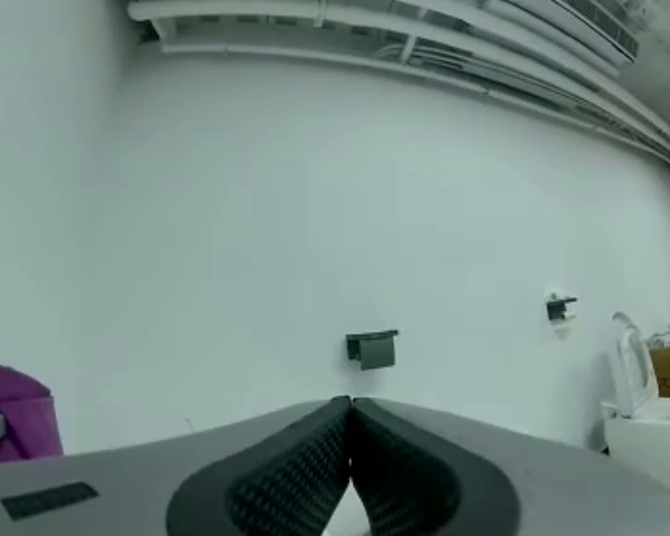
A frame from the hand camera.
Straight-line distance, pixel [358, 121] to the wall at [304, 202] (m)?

0.55 m

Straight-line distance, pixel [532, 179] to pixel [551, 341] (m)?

1.00 m

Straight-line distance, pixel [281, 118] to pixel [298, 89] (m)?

0.22 m

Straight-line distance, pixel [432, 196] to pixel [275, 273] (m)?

0.84 m

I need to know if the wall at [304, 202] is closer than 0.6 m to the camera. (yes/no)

no

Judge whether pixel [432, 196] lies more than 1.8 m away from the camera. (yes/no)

no

